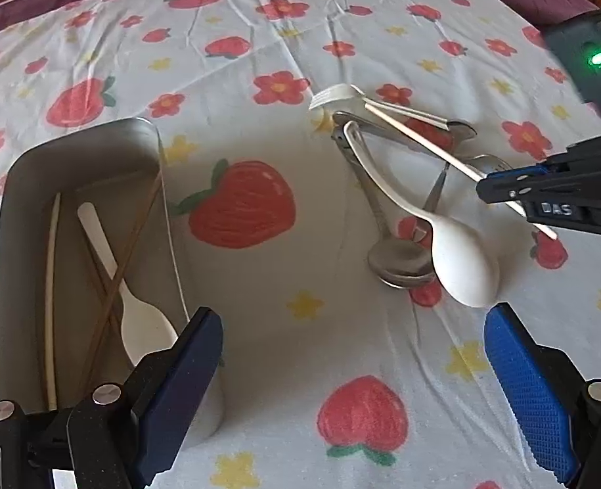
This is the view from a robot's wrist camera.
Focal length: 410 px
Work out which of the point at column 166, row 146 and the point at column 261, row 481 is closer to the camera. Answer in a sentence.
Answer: Between the point at column 166, row 146 and the point at column 261, row 481, the one more in the foreground is the point at column 261, row 481.
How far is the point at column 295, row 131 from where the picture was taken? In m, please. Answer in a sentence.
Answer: The distance between the lens and the point at column 295, row 131 is 0.330m.
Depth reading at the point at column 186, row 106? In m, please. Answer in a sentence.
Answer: The picture puts the point at column 186, row 106 at a depth of 0.348m.
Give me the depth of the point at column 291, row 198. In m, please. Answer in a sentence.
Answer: Seen from the camera, the point at column 291, row 198 lies at a depth of 0.292m.
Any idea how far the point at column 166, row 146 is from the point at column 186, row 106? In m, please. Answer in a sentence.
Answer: distance from the point at column 166, row 146 to the point at column 186, row 106 is roughly 0.053m
